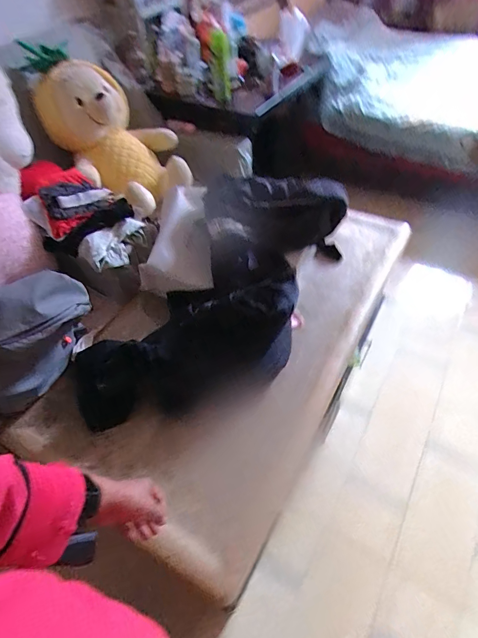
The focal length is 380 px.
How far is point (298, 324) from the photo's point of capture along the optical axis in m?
1.123

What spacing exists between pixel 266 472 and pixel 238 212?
28.32 inches

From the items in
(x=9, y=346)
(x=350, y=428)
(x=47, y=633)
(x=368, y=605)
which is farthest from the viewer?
(x=350, y=428)

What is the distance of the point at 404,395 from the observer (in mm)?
1457

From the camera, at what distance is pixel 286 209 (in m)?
1.090

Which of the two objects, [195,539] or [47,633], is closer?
[47,633]

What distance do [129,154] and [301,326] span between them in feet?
2.980

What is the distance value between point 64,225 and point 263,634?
1266 mm

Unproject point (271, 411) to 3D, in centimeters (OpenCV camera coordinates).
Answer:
(7.8, 22.4, 92.4)

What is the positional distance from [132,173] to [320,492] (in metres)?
1.308

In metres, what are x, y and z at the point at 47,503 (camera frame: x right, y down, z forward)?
(-0.200, 0.193, 0.397)

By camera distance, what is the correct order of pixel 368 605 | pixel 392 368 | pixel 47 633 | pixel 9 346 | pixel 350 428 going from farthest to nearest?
1. pixel 392 368
2. pixel 350 428
3. pixel 368 605
4. pixel 9 346
5. pixel 47 633

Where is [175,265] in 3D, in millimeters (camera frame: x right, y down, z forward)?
(-188, -158, 1127)

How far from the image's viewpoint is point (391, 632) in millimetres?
988

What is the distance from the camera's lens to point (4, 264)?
1030 mm

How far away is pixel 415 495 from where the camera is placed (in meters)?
1.217

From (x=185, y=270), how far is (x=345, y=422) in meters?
0.788

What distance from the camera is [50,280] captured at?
80.4 cm

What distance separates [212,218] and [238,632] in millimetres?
1151

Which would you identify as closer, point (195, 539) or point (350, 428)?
point (195, 539)

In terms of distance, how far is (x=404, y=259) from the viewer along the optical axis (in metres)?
2.177

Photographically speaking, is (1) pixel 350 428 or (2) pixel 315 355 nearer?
(2) pixel 315 355

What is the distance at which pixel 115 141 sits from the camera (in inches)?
53.97
